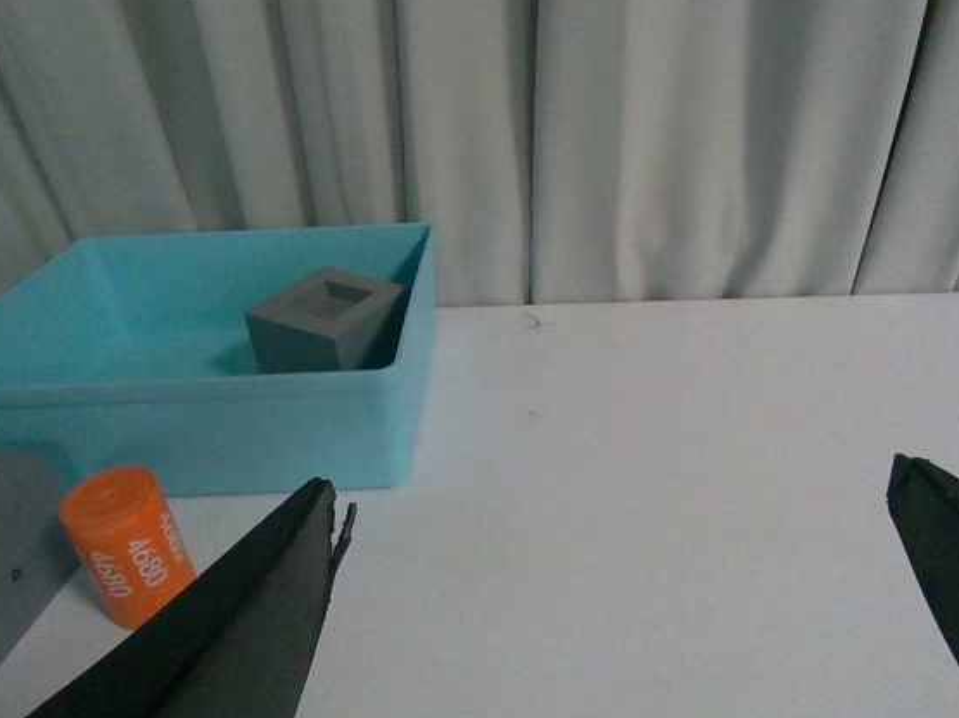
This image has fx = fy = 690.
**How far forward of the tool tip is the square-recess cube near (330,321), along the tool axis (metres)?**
0.360 metres

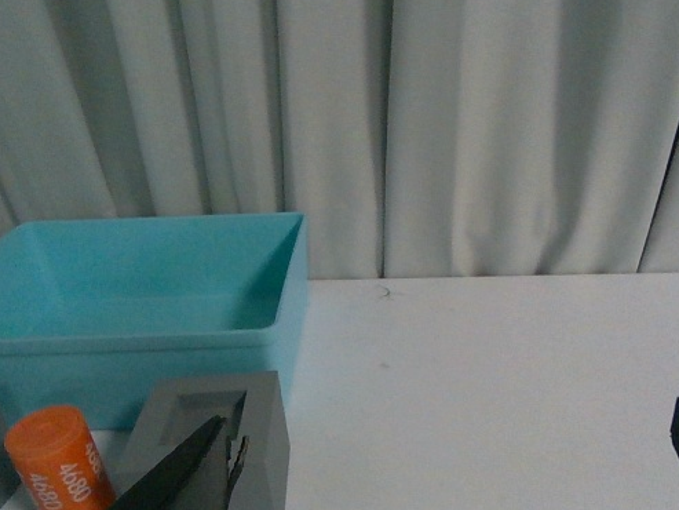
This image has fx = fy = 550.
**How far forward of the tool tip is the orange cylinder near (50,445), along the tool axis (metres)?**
0.175 metres

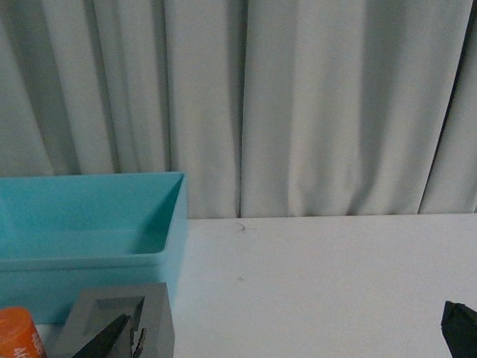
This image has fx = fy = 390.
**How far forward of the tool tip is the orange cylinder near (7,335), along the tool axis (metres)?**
0.175 metres

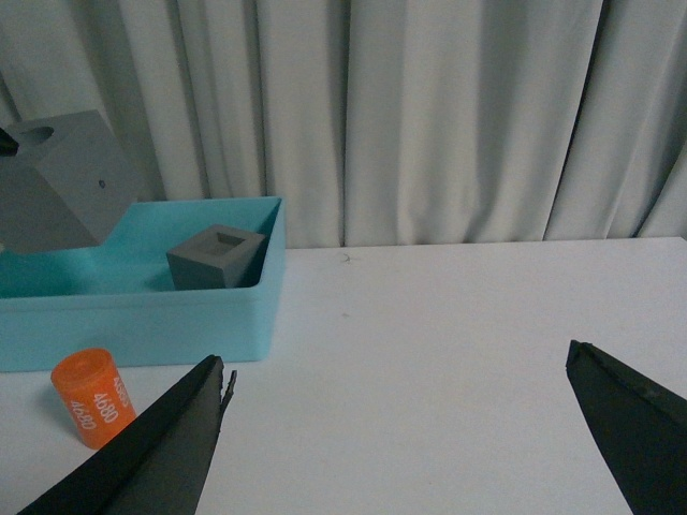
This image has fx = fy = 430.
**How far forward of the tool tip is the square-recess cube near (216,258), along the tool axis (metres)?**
0.359 metres

